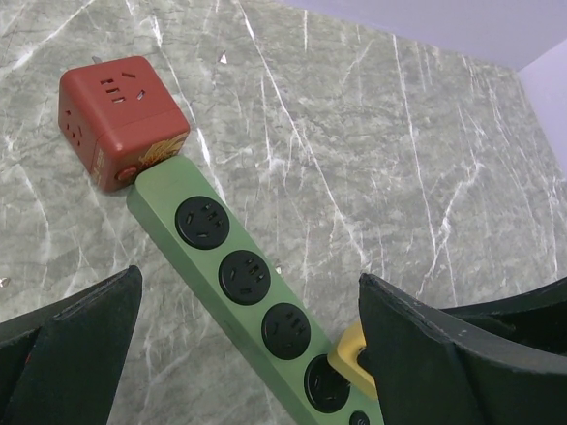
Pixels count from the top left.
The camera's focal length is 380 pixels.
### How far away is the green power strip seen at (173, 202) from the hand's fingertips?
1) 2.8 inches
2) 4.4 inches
2)

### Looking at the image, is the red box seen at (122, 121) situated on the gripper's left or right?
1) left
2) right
1)

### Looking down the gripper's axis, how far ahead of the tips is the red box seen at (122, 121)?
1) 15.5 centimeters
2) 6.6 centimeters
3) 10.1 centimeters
3)

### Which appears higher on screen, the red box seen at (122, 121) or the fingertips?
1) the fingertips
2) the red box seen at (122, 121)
2)

